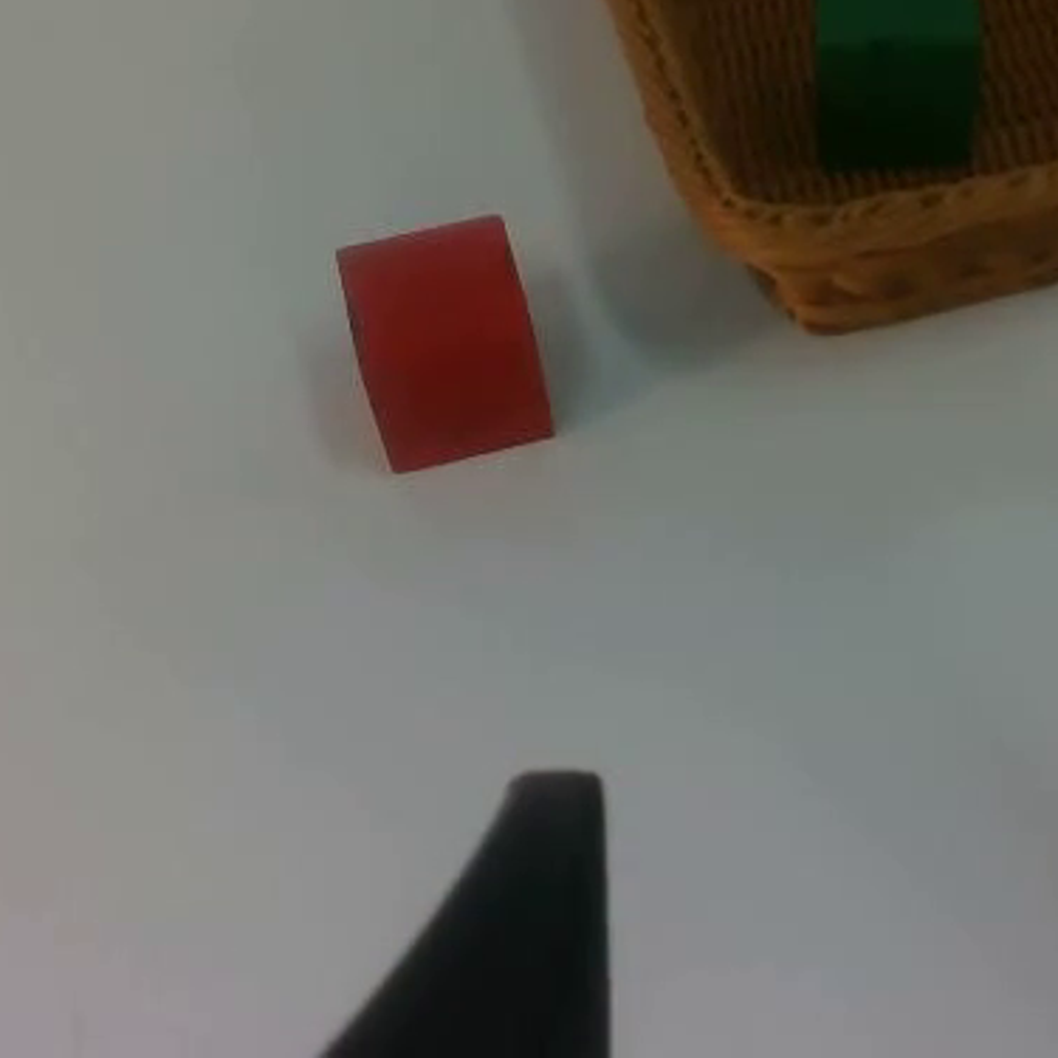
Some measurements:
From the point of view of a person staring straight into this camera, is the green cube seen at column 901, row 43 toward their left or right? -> Left.
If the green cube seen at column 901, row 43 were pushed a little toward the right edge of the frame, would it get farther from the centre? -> Yes.
